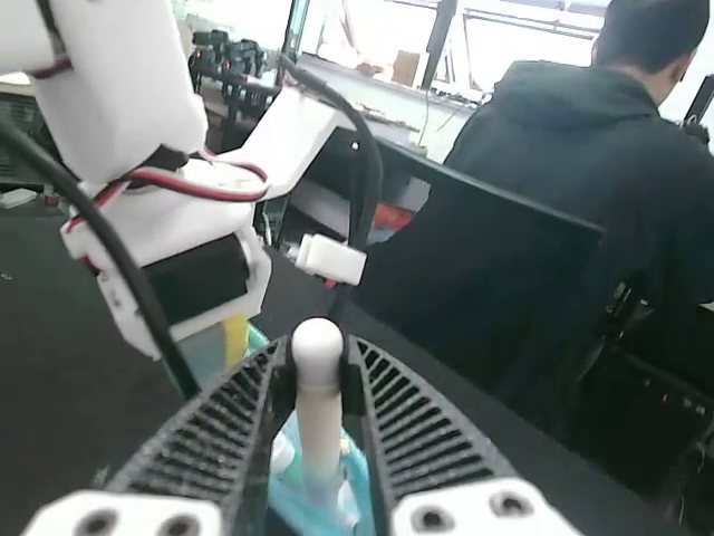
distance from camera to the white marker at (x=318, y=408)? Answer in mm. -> about 137mm
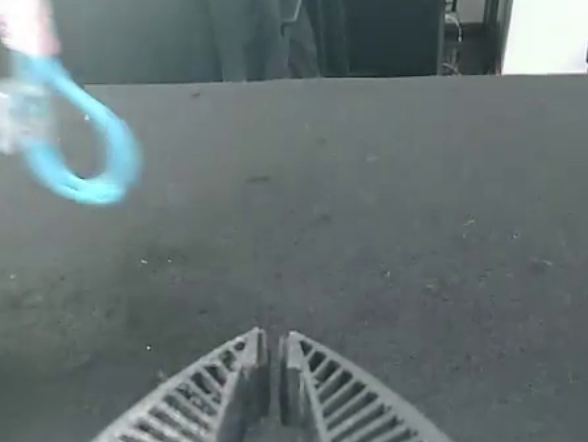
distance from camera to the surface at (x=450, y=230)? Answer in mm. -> about 308mm
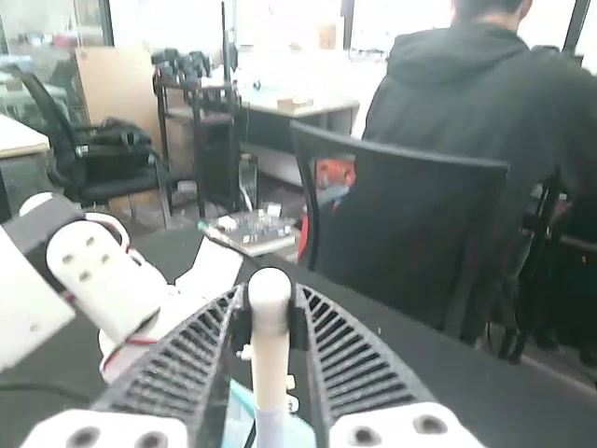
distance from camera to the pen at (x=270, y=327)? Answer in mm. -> about 131mm
